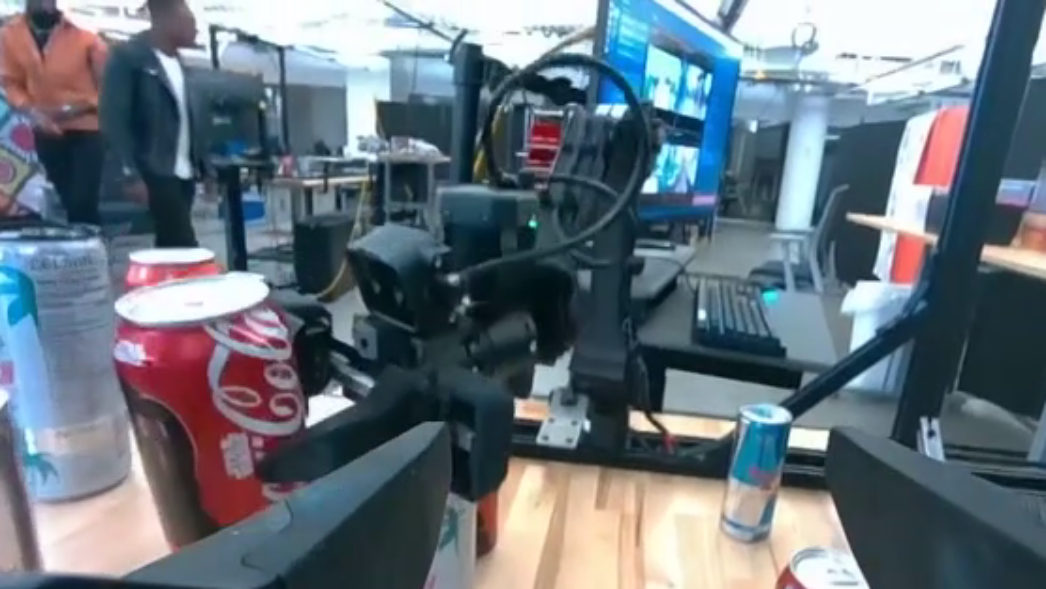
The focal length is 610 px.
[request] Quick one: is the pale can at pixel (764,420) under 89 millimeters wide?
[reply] yes
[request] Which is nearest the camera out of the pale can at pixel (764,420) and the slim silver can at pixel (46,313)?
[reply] the slim silver can
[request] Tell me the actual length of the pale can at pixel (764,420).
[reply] 140 millimeters.
